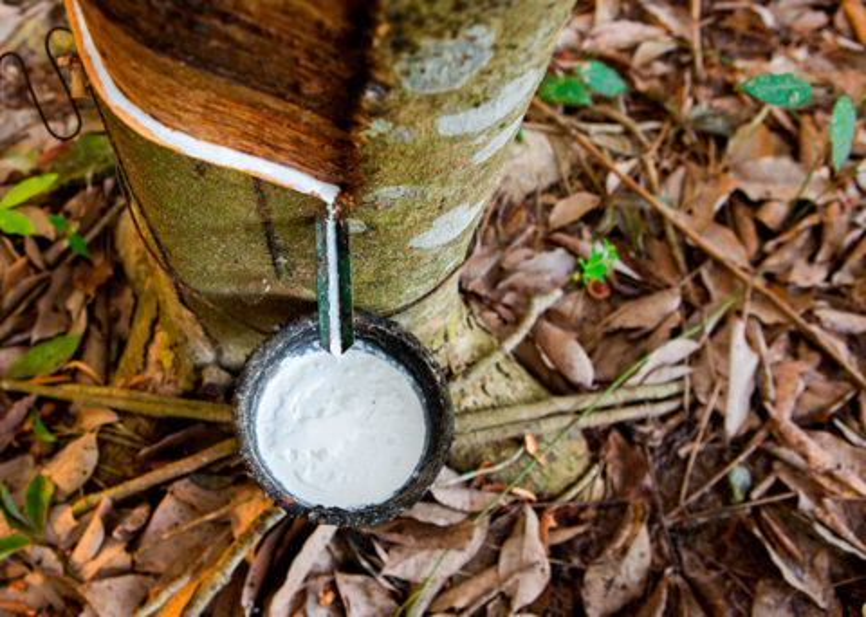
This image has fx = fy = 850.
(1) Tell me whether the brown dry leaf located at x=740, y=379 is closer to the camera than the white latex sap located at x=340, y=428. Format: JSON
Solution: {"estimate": false}
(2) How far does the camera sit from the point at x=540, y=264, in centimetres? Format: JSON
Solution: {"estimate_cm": 68.5}
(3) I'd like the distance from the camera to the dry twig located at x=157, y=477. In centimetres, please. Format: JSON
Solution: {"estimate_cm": 58.5}
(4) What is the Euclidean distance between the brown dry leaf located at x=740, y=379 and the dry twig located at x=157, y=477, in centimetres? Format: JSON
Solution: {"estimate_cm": 43.1}
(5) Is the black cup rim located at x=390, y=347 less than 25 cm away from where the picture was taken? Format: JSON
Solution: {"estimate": false}
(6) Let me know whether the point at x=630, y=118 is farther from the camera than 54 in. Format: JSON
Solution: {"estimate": false}
